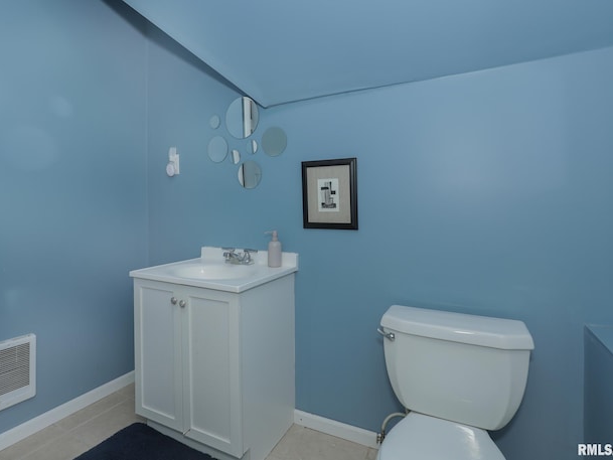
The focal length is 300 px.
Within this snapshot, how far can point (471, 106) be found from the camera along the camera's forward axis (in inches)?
50.4

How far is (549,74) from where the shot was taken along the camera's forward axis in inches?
46.0

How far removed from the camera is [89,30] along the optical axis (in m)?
1.78

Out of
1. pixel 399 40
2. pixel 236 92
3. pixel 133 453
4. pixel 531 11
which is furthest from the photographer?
pixel 236 92

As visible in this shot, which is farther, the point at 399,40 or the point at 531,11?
the point at 399,40

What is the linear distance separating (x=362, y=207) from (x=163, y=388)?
1.33 metres

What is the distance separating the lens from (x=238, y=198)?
1831 mm

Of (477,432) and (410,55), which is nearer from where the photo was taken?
(477,432)

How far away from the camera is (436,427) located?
3.51 feet

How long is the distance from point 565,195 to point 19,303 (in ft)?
8.23

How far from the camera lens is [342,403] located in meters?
1.57

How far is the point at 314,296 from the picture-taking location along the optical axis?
1627 millimetres

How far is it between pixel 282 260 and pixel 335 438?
0.96m

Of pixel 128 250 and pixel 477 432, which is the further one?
pixel 128 250

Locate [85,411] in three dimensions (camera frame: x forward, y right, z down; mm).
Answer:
(1764, -1296, 1060)

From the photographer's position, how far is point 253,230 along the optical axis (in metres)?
1.80

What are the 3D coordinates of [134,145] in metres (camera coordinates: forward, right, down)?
(2.08, -1.19, -0.58)

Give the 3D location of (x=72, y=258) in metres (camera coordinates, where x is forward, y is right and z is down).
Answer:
(1.75, -1.35, 0.16)

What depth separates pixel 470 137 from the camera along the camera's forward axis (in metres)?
1.29

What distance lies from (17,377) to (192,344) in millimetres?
946

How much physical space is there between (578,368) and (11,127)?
2702mm

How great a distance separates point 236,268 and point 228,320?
465 millimetres

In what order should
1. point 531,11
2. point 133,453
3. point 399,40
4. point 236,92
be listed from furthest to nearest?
point 236,92 > point 133,453 > point 399,40 > point 531,11
